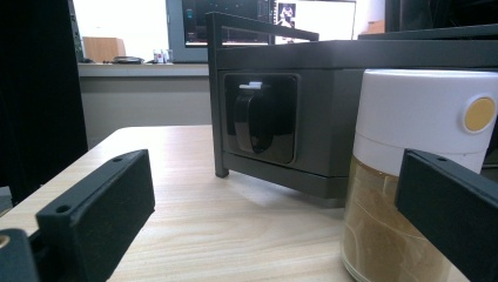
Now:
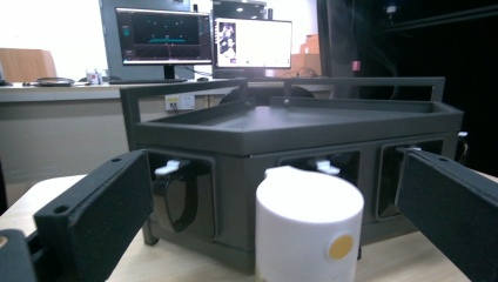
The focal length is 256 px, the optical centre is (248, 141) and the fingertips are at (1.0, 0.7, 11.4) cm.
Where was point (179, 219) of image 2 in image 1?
[257, 142]
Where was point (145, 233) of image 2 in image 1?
[216, 165]
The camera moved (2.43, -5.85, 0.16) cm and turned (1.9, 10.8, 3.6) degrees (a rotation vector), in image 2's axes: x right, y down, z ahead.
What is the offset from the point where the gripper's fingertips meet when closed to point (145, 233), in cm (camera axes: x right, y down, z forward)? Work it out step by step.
In image 1: (216, 165)
Lens distortion: small
Corrected for the turn = (216, 165) rotated by (-1.9, -10.8, -3.6) degrees = (167, 178)
Disparity in y = 178 − 233 = -55 px
Pixels from centre = 178 − 141 = 37 px
Depth = (focal length × move down − pixels from centre × move ahead) ÷ disparity = (256 × (-5.85) − 37 × 0.16) ÷ (-55) = (-1497.6 − 5.92) ÷ (-55) = -1503.52 ÷ (-55) = 27.3 cm
Right of the camera = (x − centre x) × depth ÷ focal length = (145 − 248) × 27.3 ÷ 256 = -11.0 cm
Down from the camera = (y − centre y) × depth ÷ focal length = (233 − 141) × 27.3 ÷ 256 = 9.8 cm
Offset = (right, down, depth) − fingertips = (-11.0, 9.8, 27.3) − (1.0, 0.7, 11.4) = (-12.0, 9.1, 15.9) cm
Would the fingertips close on that exact spot? no
